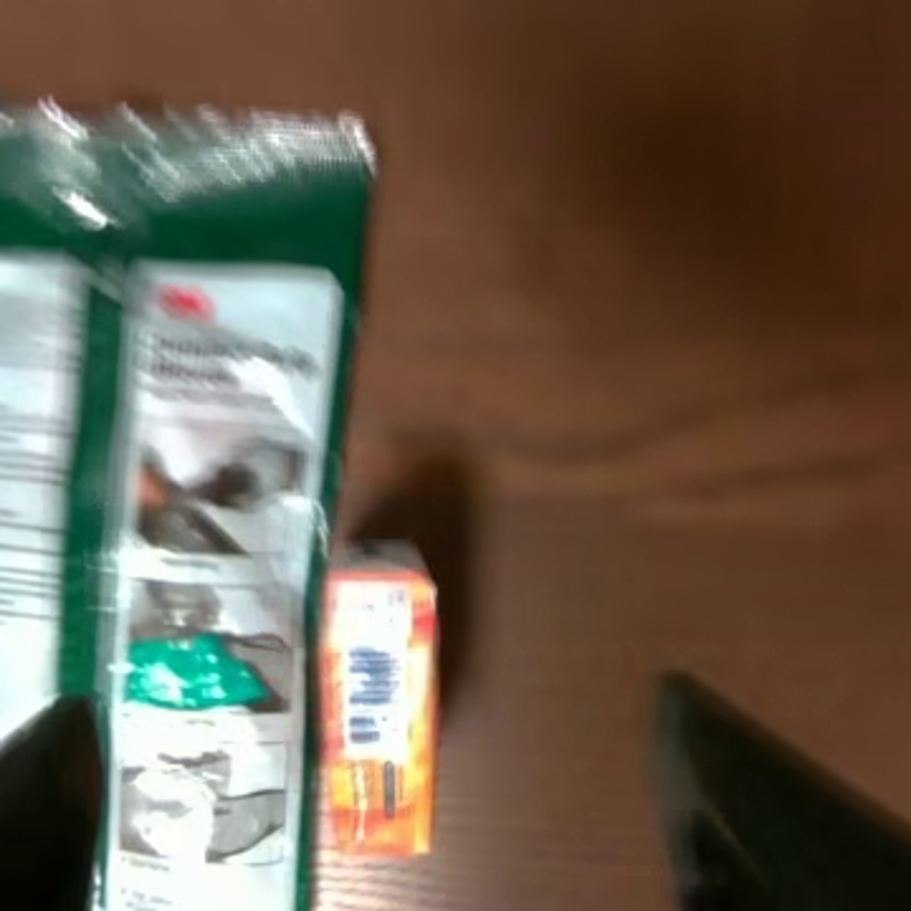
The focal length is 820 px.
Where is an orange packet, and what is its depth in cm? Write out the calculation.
Position in the image: (378, 656)
Edge pixels: (322, 699), (436, 699)
Size in pixels = 436 - 322 = 114 px
Actual size ≈ 2.9 cm
Distance = focal length · actual size / size in pixels = 820 · 2.9 / 114 = 20.9 cm
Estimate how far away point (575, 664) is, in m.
0.255
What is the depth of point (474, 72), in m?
0.252
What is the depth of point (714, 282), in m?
0.247
